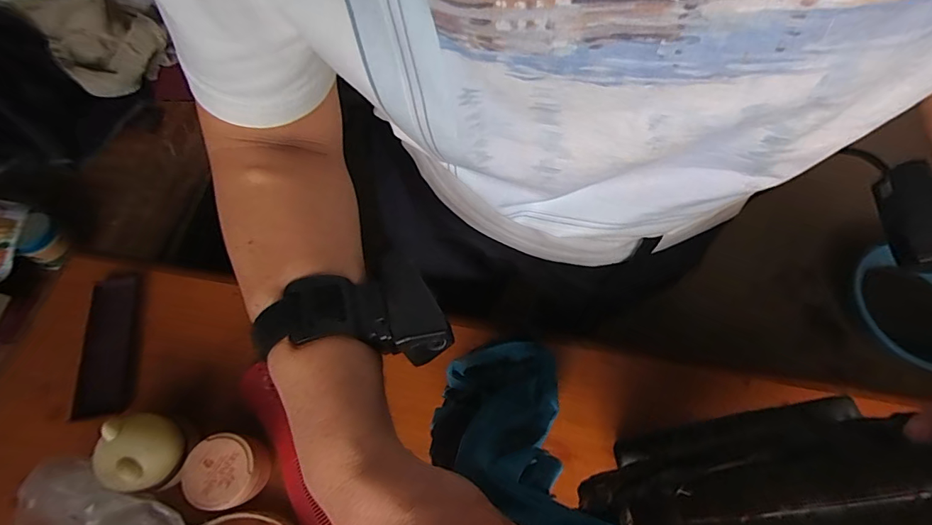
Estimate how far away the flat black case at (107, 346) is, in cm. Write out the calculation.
Opposite edges: (125, 271), (99, 417)
Physical size ≈ 16.3 cm
Apparent size = √((125 - 99)² + (417 - 271)²) = 148 px
Focal length ≈ 450 px
Distance = focal length · physical size / apparent size = 450 · 16.3 / 148 = 49.6 cm
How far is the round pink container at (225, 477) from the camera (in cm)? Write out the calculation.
Opposite edges: (179, 472), (271, 472)
Physical size ≈ 8.6 cm
Apparent size = 271 - 179 = 92 px
Distance = focal length · physical size / apparent size = 450 · 8.6 / 92 = 42.1 cm
